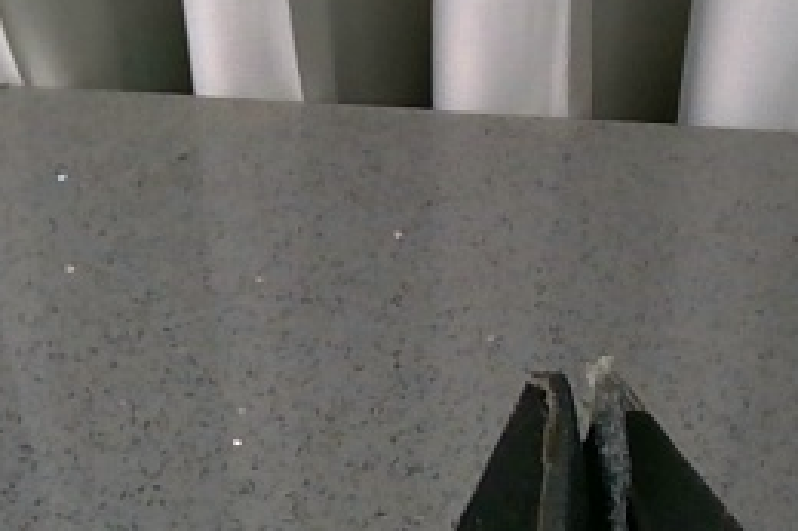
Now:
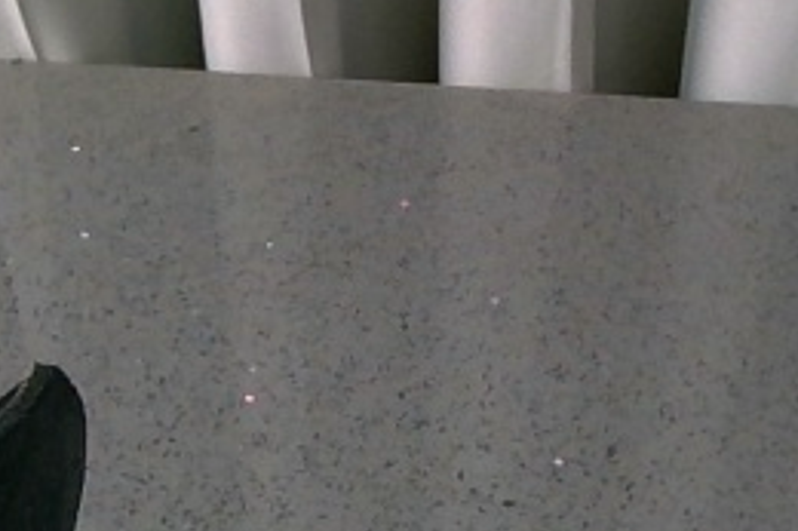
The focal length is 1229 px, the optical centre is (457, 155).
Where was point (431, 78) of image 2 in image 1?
[425, 102]
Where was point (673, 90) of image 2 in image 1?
[672, 115]
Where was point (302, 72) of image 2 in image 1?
[293, 96]
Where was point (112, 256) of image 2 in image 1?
[97, 291]
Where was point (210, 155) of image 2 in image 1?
[199, 184]
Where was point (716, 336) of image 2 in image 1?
[717, 375]
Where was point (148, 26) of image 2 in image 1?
[137, 49]
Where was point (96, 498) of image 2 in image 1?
out of view
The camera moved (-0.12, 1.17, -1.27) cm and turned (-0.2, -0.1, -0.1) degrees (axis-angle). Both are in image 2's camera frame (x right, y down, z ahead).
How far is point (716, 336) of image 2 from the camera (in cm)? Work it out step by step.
Match in image 1: (717, 375)
Lens distortion: small
With the camera's turn undone = (717, 375) rotated by (0.2, 0.1, 0.1) degrees = (719, 371)
Parallax in y = 371 - 336 = 35 px
Pixels from centre = 371 - 155 = 216 px
Depth = (focal length × move down - pixels from centre × move ahead) / parallax = (1229 × 1.17 - 216 × (-1.27)) / 35 = (1437.93 - (-274.32)) / 35 = 1712.25 / 35 = 48.9 cm
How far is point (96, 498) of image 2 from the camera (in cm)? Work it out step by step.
Match in image 1: out of view, so can't triangulate
Depth by eye ≈ 40.9 cm
